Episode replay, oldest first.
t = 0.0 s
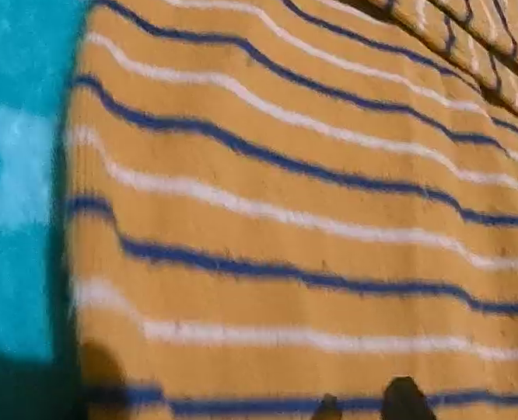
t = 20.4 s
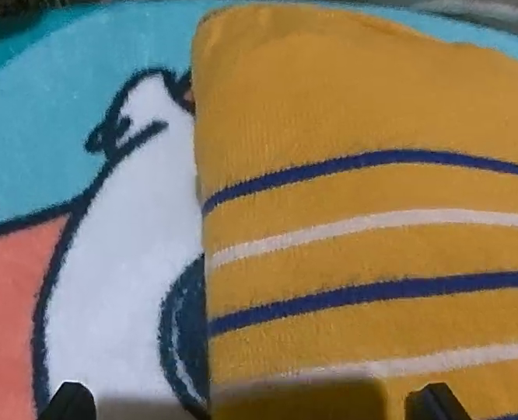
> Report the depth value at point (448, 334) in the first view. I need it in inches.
6.6 in
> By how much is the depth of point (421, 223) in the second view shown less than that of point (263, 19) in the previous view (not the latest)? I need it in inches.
2.4 in
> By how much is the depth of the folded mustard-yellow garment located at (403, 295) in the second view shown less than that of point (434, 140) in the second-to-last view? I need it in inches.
3.5 in
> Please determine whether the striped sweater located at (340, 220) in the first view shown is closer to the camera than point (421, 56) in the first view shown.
Yes
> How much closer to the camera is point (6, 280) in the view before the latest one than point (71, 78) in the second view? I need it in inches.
5.1 in
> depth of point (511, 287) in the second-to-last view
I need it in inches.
7.5 in
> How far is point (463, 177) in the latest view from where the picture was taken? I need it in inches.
5.3 in
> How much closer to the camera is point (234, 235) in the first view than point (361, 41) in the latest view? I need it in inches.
1.5 in
